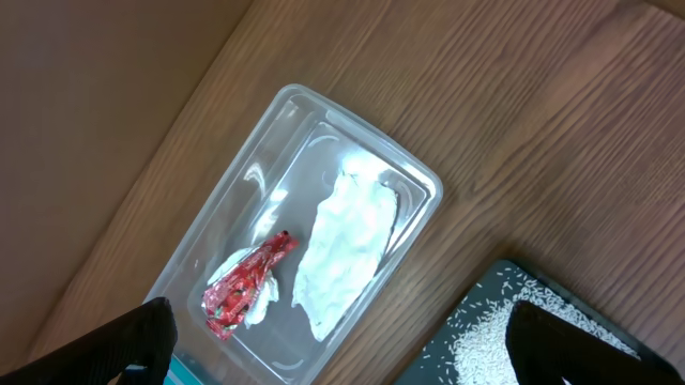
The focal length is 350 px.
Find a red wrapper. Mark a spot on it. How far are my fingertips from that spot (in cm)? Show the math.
Where the fingertips would meet: at (338, 318), depth ≈ 9.5 cm
Red wrapper: at (229, 297), depth ≈ 40.1 cm
Ahead = object depth - fingertip depth = 40.1 - 9.5 = 30.6 cm
Right of the fingertips ≈ -12.7 cm
Down from the fingertips ≈ 8.9 cm
Total distance = sqrt(ahead^2 + right^2 + down^2) = sqrt(30.6^2 + (-12.7)^2 + 8.9^2) = 34.3 cm
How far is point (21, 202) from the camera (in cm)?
39.1
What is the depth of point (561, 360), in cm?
7.3
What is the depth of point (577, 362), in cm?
6.8
